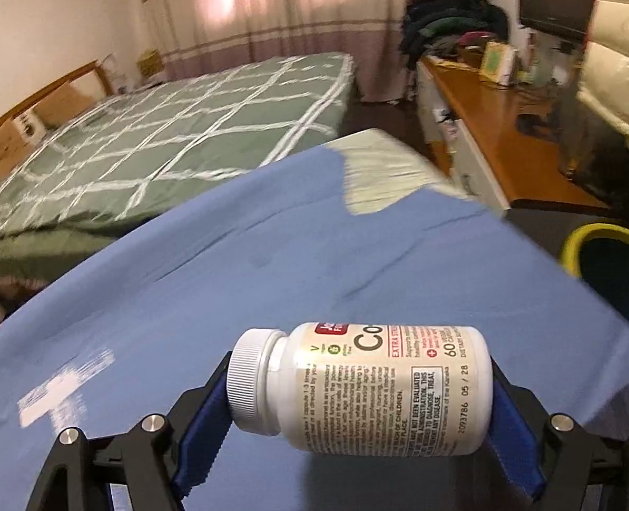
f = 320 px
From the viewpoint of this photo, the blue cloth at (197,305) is 21.2 centimetres away.
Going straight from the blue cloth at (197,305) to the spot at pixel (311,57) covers 201.3 centimetres.
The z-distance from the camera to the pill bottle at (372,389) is 8.2 centimetres.
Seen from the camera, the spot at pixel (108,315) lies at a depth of 21.7 centimetres.
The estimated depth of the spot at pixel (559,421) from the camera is 5.5 centimetres.
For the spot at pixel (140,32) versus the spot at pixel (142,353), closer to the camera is the spot at pixel (142,353).
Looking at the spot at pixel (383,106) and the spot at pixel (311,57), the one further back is the spot at pixel (383,106).
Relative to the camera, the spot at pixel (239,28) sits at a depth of 235.2 centimetres.
